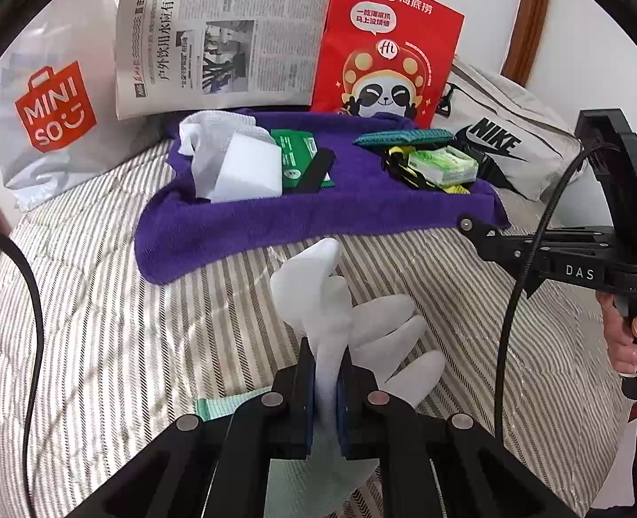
* **more remote of the pale green cloth at (215, 404) and the white Nike bag at (499, 145):** white Nike bag
* **the red panda bag at (383, 52) depth from viewpoint (centimeters):** 31.2
* **the white glove at (321, 288) z distance from camera (centimeters):** 11.5
* **measured distance the white cloth at (211, 137) to the spot at (187, 87) (centimeters):** 10.6
* **distance camera to the purple towel at (260, 221) (centimeters):** 18.8
* **deeper of the spot at (408, 272) and the spot at (242, 342):** spot at (408, 272)
* **the white cloth at (211, 137) depth value (centimeters):** 23.7
* **the spot at (354, 121) z distance from camera (centimeters):** 36.4
